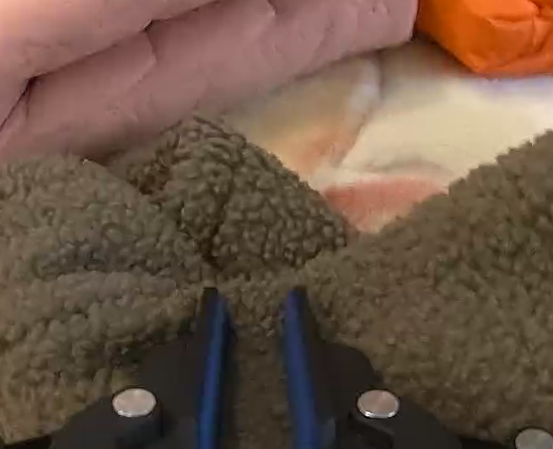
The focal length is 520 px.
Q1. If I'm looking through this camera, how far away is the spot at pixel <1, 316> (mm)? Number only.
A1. 108

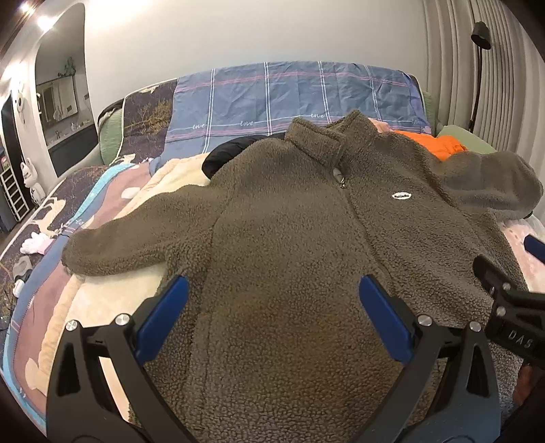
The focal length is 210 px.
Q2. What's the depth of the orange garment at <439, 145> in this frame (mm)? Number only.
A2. 416

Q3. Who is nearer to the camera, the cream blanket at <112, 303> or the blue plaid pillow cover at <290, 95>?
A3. cream blanket

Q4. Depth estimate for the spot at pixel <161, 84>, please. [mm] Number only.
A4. 995

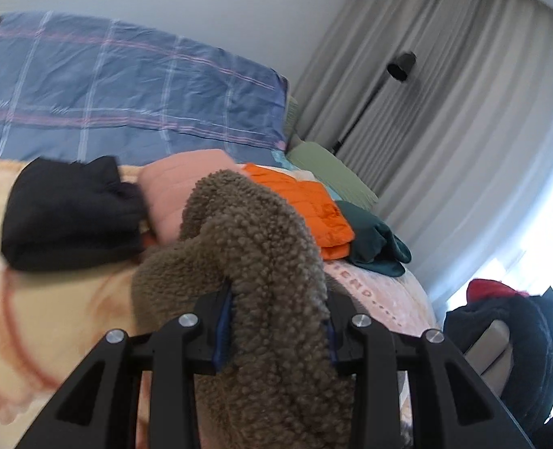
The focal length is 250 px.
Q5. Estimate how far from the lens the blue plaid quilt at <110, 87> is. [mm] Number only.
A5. 661

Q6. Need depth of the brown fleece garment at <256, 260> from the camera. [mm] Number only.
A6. 100

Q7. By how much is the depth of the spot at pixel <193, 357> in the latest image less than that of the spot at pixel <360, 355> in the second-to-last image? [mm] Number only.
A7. 76

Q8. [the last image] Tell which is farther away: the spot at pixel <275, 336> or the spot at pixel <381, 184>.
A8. spot at pixel <381, 184>

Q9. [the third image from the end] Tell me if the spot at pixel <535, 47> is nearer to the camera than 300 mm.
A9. Yes

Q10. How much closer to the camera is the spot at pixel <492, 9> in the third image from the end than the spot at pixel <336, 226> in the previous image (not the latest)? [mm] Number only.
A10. 105

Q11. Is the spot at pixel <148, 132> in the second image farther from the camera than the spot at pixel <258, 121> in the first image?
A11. Yes

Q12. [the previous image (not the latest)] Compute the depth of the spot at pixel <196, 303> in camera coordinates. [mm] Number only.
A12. 210

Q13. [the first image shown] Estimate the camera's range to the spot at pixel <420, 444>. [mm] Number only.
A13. 71

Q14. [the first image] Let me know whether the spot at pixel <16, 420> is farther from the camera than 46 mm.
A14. Yes

